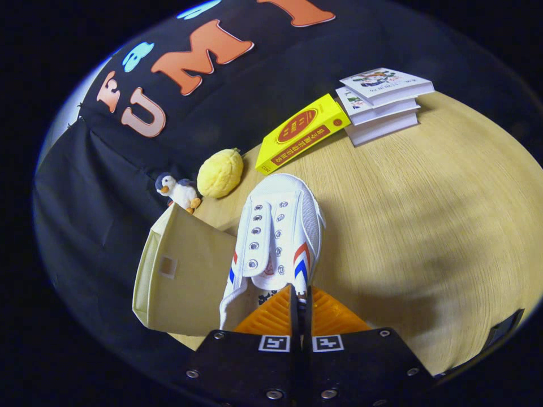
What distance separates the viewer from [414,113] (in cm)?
23.6

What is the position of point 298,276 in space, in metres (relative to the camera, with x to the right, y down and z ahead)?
(0.018, 0.062, 0.127)

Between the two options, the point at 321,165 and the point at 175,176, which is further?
the point at 175,176

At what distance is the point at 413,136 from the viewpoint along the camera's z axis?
0.817 ft

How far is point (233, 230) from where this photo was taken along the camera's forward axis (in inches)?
17.70

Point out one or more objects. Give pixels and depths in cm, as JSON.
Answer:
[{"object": "yellow book", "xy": [301, 131], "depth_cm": 39.6}, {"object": "yellow plush lemon", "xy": [220, 172], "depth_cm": 52.9}, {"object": "white canvas shoe", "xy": [279, 232], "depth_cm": 16.1}, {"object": "small penguin toy", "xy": [179, 191], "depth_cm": 71.0}, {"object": "wooden table", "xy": [413, 226], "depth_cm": 17.4}, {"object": "beige fabric storage box", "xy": [181, 277], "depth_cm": 26.2}]

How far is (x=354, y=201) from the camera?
0.855ft

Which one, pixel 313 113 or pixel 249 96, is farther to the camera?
pixel 249 96

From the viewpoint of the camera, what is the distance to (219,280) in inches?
12.48

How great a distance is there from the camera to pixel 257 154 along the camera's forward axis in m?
0.660

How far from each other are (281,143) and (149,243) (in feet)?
1.493

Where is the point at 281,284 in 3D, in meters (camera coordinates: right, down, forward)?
(0.006, 0.076, 0.139)

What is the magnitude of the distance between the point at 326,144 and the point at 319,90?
1.045ft

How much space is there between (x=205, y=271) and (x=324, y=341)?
29.6 centimetres

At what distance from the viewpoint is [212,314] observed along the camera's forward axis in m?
0.261

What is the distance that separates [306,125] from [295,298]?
0.407 m

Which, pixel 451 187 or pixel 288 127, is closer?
pixel 451 187

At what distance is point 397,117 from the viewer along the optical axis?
0.258 meters
